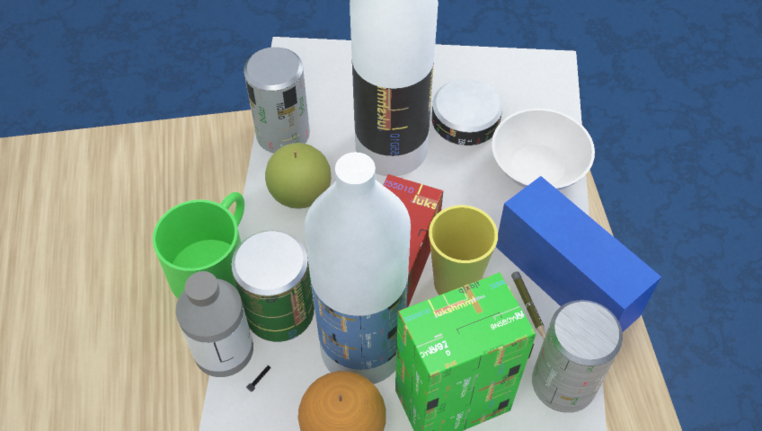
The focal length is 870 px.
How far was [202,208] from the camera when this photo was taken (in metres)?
0.933

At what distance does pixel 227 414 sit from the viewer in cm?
87.4

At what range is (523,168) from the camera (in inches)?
40.97

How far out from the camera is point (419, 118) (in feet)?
3.177

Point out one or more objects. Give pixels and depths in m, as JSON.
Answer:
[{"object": "can", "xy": [274, 285], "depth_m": 0.831}]

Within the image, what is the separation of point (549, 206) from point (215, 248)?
1.216 feet

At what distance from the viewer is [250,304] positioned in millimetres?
858

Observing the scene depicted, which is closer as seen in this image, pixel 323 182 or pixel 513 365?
pixel 513 365

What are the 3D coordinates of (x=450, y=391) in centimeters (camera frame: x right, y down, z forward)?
(6.0, 15.2, 75.7)

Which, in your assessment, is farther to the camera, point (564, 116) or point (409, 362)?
point (564, 116)

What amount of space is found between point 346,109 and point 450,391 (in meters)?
0.455

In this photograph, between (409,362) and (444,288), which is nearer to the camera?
(409,362)

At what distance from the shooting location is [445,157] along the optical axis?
1055 mm

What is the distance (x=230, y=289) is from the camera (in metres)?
0.835

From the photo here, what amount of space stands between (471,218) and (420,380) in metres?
0.212

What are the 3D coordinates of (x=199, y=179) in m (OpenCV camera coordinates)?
(-0.215, -0.043, 1.037)

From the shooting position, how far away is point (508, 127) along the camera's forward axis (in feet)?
3.427

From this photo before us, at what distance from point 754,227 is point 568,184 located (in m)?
1.268
